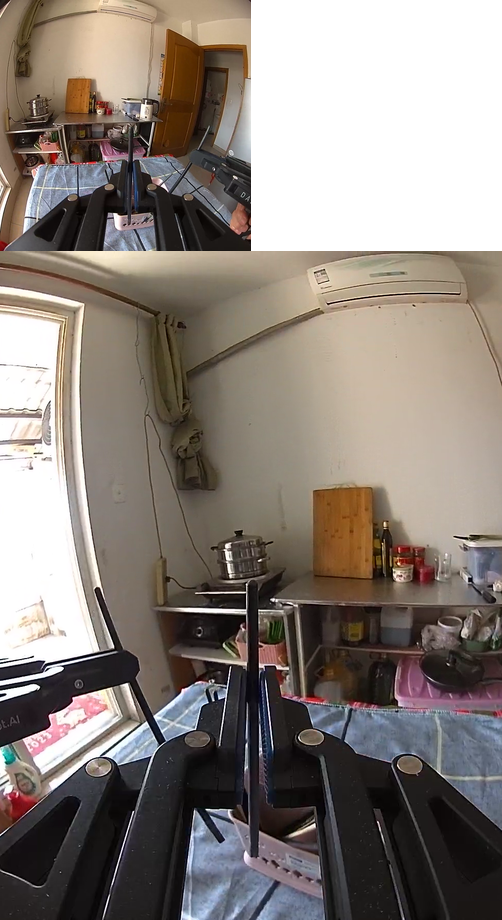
Input: what depth is the upright bamboo cutting board at <78, 95> at
A rough figure will do.
Output: 4 ft
Input: Guess how far the white electric kettle at <147, 109> is from the lens. A rough figure will do.
Output: 4 ft
Input: Say how far the upright bamboo cutting board at <78, 95> is from the blue checked cloth at <73, 179>. A rough figure will do.
Output: 4 ft
Input: i need the depth for the brown wooden door at <179, 92>
A rough figure will do.
Output: 5 ft
Input: Work out how far the spot at <58, 48> is from the camera's viewpoint. A rough figure will do.
Output: 4 ft
Input: How far does the camera sit from the steel bench at <108, 118>? A rough figure will do.
Output: 4 ft
